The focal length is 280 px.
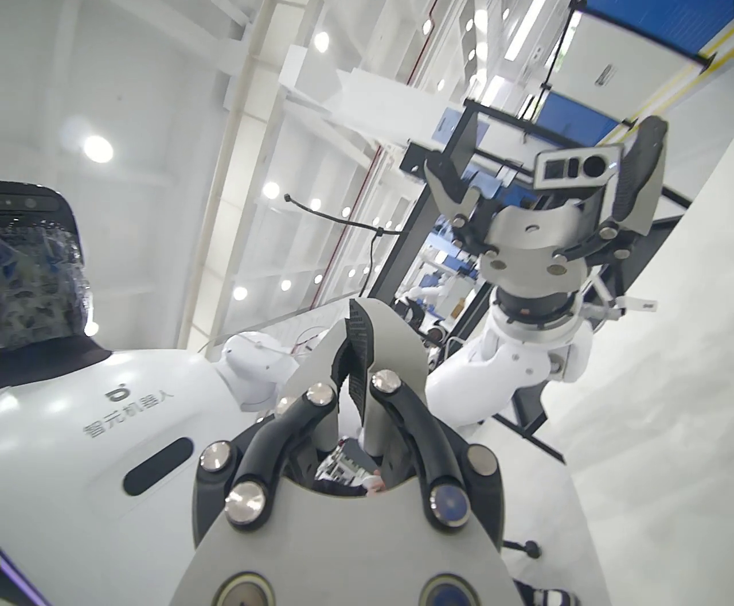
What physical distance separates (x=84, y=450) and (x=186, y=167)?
124.67 inches

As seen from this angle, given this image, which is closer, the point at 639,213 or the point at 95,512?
the point at 639,213

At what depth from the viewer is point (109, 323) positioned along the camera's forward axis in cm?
283.3

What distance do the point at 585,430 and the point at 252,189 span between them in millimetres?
3112

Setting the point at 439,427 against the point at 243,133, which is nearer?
the point at 439,427

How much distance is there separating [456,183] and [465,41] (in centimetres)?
533.1

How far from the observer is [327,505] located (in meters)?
0.057

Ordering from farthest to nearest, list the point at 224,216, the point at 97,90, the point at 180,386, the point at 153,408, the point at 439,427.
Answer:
the point at 224,216 → the point at 97,90 → the point at 180,386 → the point at 153,408 → the point at 439,427

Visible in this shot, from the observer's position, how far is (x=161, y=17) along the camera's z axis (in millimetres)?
1798

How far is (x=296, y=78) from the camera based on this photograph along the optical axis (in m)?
2.266

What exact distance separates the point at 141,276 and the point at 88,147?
134.2 cm

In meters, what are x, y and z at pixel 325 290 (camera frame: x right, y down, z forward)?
(-0.698, -0.129, 5.355)

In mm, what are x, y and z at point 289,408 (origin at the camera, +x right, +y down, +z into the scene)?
(-21, 32, 80)

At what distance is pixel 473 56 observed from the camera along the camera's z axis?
3894mm

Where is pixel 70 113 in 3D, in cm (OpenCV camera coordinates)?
(-207.0, -131.4, 175.1)

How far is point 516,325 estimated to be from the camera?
10.40 inches

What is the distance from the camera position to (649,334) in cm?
33.8

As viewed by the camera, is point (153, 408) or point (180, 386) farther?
point (180, 386)

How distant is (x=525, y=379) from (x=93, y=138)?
3.064 meters

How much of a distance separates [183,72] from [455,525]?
10.629 feet

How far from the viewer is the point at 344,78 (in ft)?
8.879

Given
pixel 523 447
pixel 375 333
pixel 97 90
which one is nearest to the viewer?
pixel 375 333

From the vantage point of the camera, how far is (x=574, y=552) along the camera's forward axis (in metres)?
0.746
